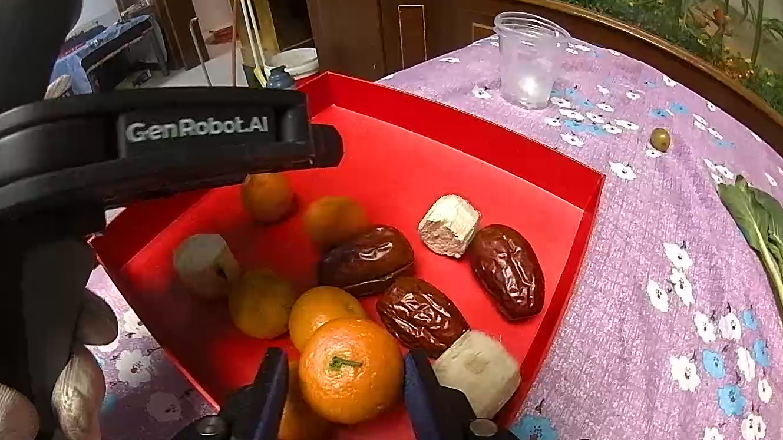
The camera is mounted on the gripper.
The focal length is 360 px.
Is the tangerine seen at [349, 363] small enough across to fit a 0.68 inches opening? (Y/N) N
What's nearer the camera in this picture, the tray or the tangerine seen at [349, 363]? the tangerine
